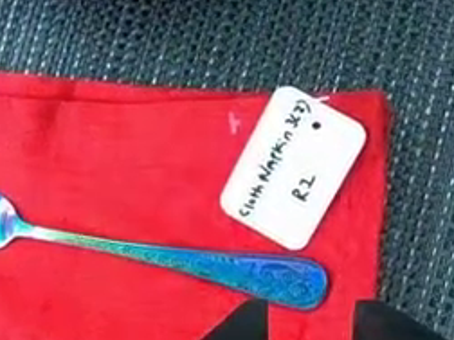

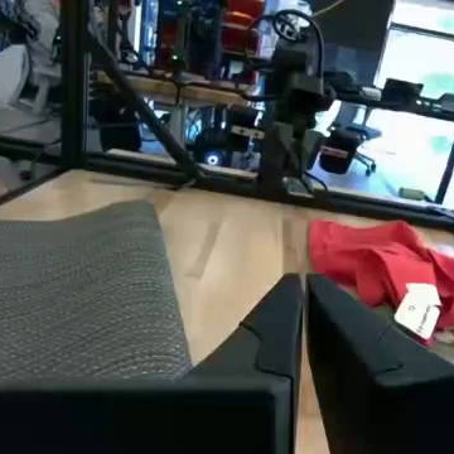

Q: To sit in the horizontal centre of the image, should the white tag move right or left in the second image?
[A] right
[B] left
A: B
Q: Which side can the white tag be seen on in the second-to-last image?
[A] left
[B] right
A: B
